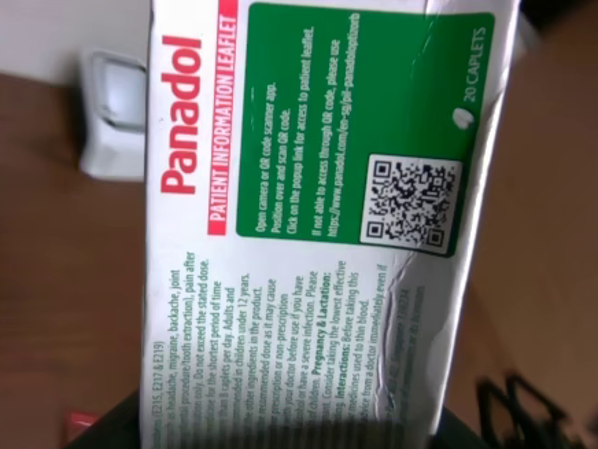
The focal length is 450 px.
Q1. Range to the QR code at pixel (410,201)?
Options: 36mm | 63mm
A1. 63mm

